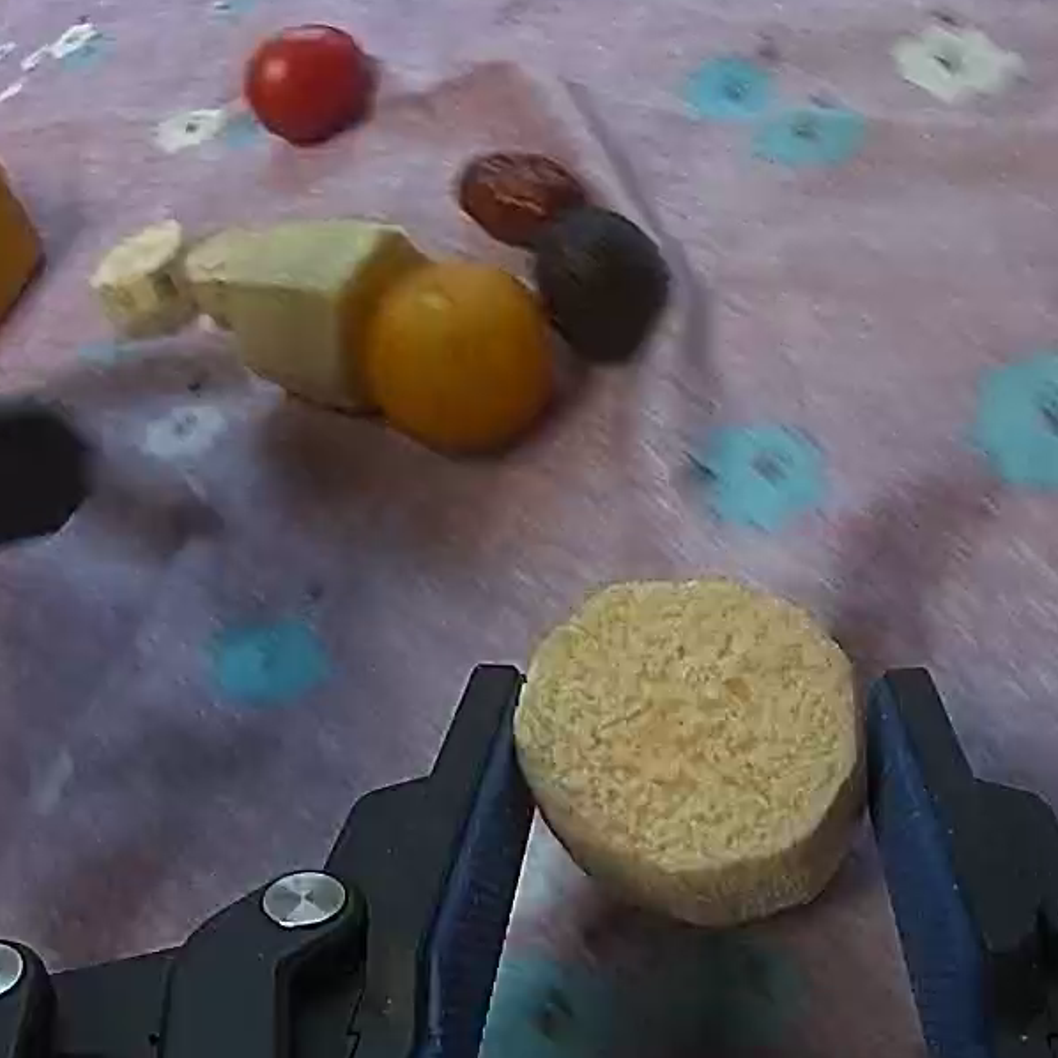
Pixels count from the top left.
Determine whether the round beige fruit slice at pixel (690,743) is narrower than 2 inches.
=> yes
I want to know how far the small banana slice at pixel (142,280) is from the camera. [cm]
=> 22.5 centimetres
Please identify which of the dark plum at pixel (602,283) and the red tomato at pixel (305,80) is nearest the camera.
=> the dark plum
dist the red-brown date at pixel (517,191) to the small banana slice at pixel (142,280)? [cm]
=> 9.4 centimetres
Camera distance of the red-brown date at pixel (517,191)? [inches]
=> 8.2 inches
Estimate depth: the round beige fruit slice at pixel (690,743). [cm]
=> 10.4 centimetres
